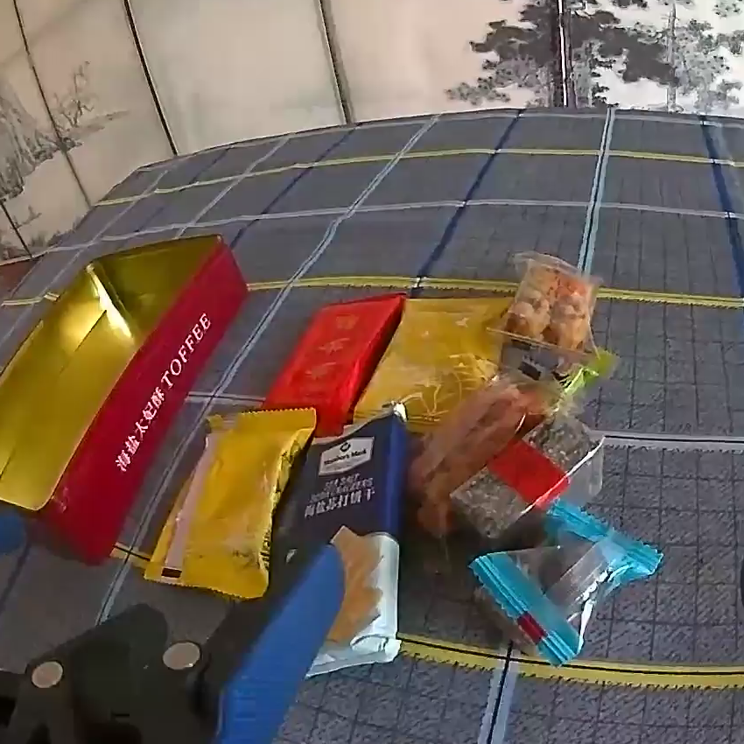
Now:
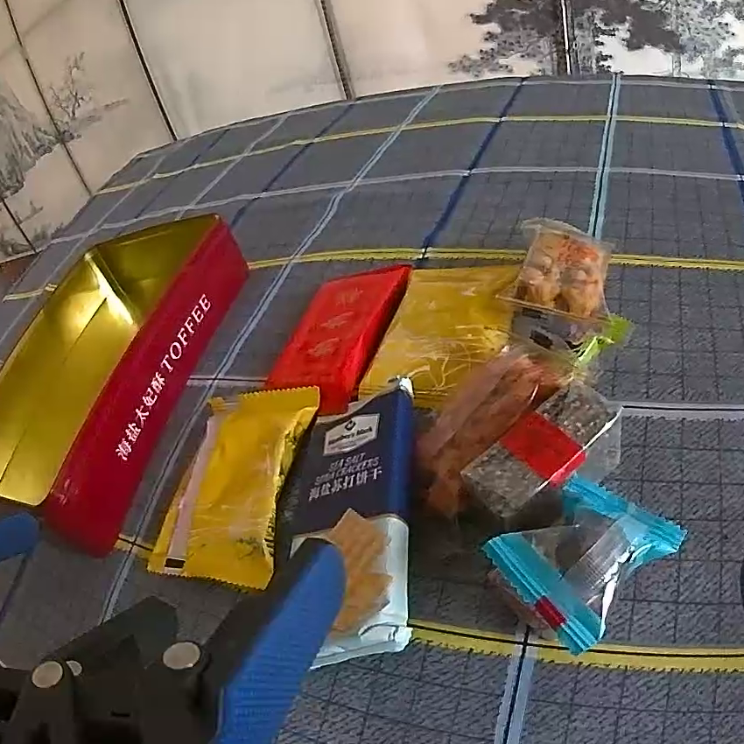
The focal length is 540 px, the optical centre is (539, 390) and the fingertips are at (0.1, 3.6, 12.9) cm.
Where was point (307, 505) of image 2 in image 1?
[302, 521]
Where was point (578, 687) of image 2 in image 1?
[557, 700]
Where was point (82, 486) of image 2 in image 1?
[81, 494]
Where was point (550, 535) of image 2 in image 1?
[533, 555]
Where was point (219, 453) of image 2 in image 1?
[217, 469]
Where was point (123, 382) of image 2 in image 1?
[123, 395]
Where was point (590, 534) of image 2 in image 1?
[571, 554]
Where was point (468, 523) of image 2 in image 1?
[456, 543]
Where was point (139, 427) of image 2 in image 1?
[138, 440]
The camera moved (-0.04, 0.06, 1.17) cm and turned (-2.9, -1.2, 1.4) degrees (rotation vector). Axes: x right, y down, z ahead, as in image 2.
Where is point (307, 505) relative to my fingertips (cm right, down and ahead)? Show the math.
Match in image 1: (302, 521)
Lens distortion: too large to triangulate
Estimated depth ≈ 20.4 cm
Right of the camera ≈ -9.5 cm
Down from the camera ≈ 4.7 cm
From the fingertips = (right, down, depth) - fingertips = (-9.5, 4.7, 20.4) - (0.1, 3.6, 12.9) = (-9.6, 1.1, 7.5) cm
Between the fingers? no
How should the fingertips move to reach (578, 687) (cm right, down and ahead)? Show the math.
Match in image 1: (557, 700)
Lens distortion: too large to triangulate
Estimated depth ≈ 16.6 cm
Right of the camera ≈ 1.3 cm
Down from the camera ≈ 10.3 cm
From the fingertips = (right, down, depth) - fingertips = (1.3, 10.3, 16.6) - (0.1, 3.6, 12.9) = (1.2, 6.7, 3.7) cm
Between the fingers? no
